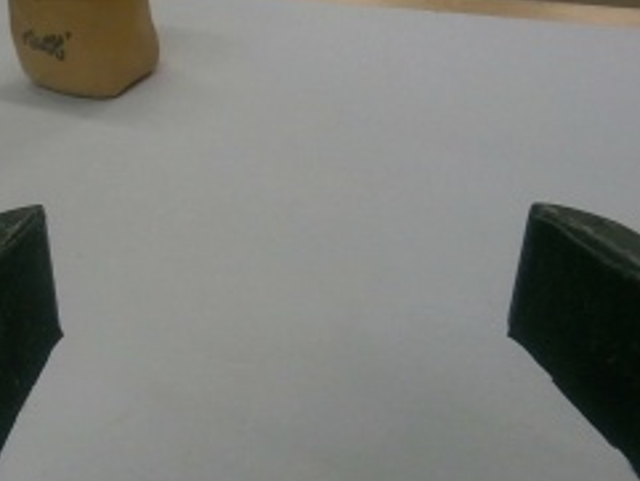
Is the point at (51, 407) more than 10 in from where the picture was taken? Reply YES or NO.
NO
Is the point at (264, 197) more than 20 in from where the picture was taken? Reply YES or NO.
NO
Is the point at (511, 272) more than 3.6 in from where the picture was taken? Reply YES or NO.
YES
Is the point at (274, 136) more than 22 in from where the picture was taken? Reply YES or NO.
NO
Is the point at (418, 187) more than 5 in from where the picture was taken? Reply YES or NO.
YES
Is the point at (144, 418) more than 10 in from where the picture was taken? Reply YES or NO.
NO
